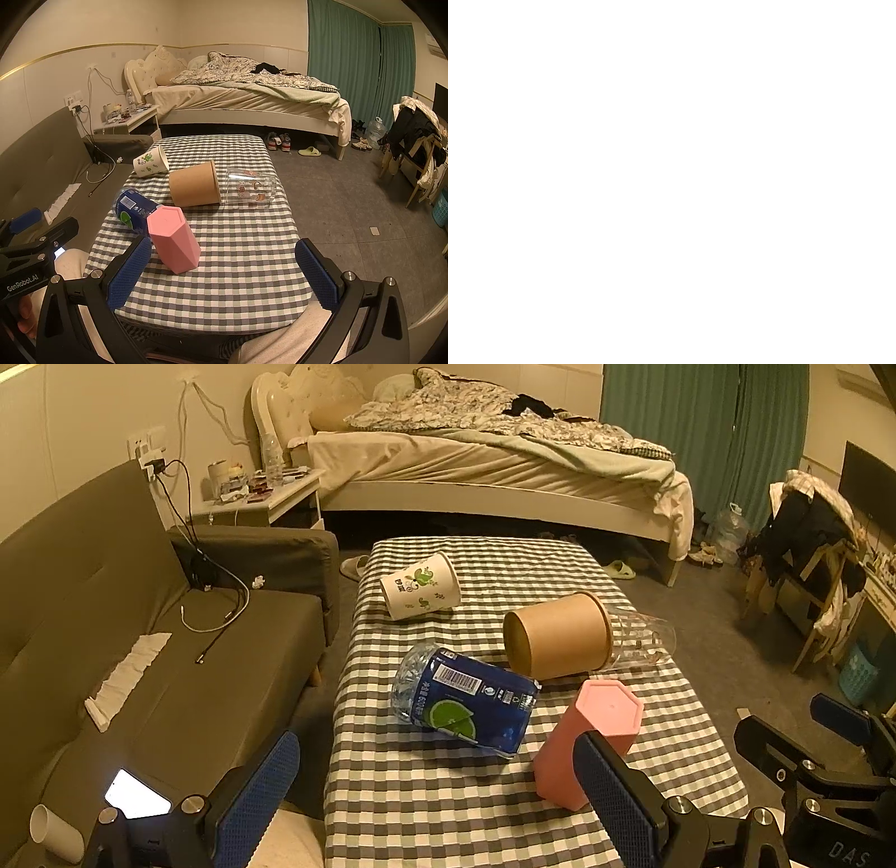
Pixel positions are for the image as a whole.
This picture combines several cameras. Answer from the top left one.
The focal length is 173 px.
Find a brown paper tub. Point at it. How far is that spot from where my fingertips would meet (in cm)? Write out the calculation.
Where the fingertips would meet: at (225, 235), depth ≈ 12.9 cm
Brown paper tub: at (196, 183), depth ≈ 30.0 cm
Forward = object depth − fingertip depth = 30.0 − 12.9 = 17.1 cm
Right of the fingertips ≈ -5.0 cm
Down from the fingertips ≈ -4.3 cm
Distance = √(forward² + right² + down²) = √(17.1² + (-5.0)² + (-4.3)²) = 18.3 cm
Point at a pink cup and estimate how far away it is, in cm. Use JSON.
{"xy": [175, 240], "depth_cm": 19.3}
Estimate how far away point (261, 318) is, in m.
0.181
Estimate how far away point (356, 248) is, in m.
0.738
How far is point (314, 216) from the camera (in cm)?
94.6
